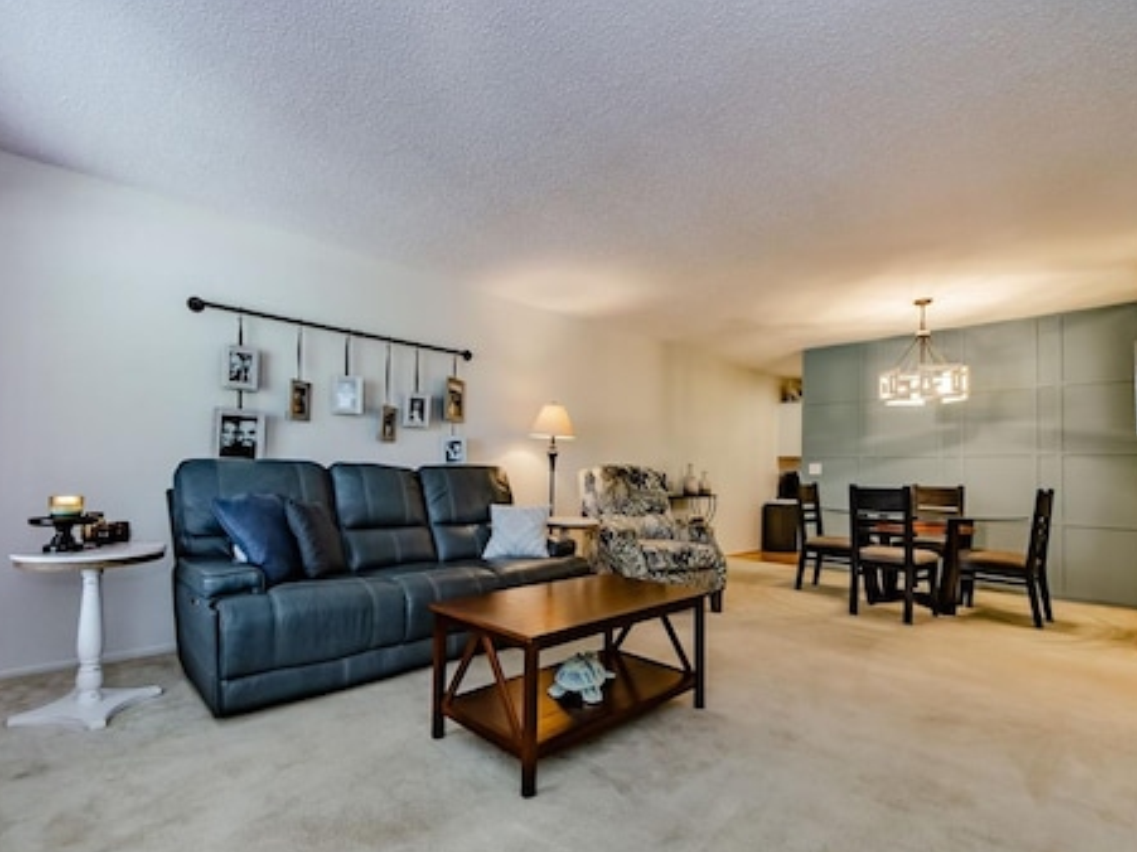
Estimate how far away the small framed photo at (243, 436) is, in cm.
348.4
